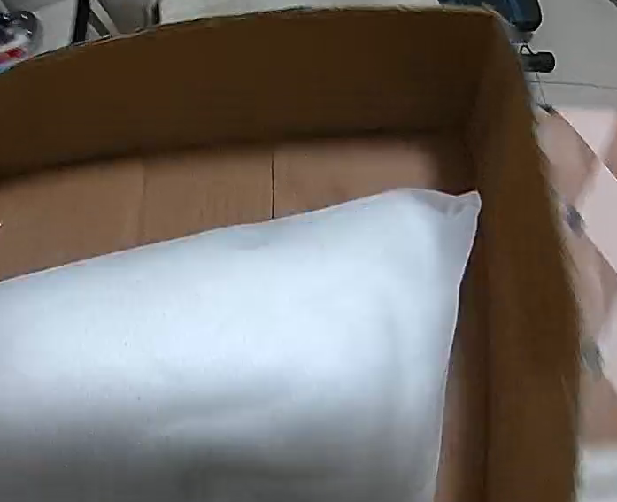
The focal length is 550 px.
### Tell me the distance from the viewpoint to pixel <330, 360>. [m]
I'd say 0.078 m.

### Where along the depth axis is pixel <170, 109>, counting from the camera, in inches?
Depth: 10.9 in.

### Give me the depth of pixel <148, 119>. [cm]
28.4 cm.

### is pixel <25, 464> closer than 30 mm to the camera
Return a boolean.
False

